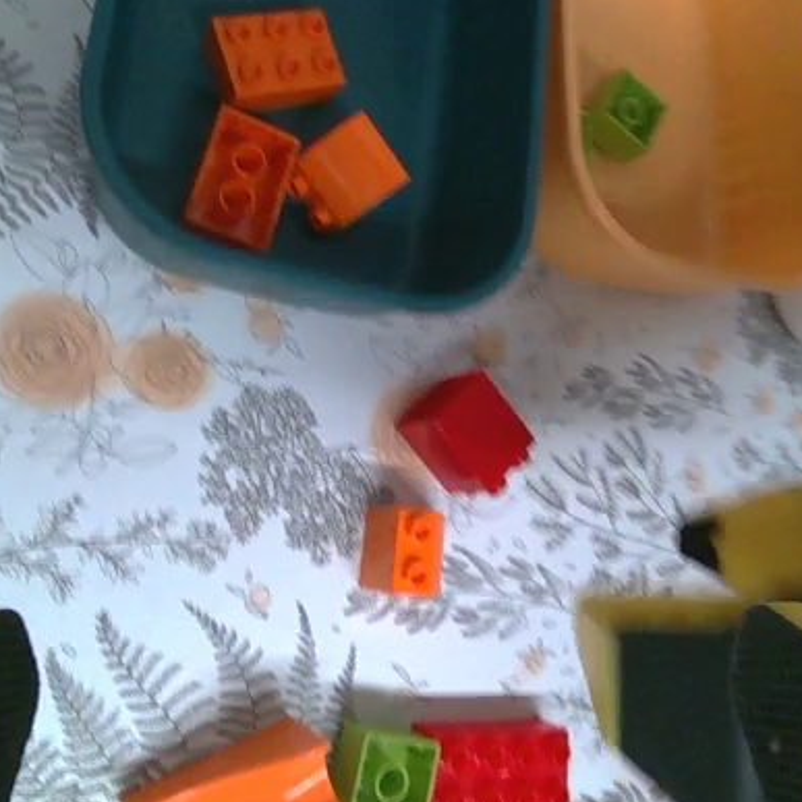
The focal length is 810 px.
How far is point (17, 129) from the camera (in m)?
0.288
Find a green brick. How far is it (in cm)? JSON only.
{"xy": [382, 774], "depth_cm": 28.5}
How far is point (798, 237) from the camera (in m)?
0.391
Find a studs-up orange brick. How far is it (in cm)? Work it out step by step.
Pixel: (274, 59)
Endpoints: (213, 69), (334, 49)
Size in pixels = √((334 − 213)² + (69 − 49)²) = 123 px
Actual size ≈ 4.9 cm
Distance = focal length × actual size ÷ size in pixels = 810 × 4.9 ÷ 123 = 32.3 cm
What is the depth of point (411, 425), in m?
0.324
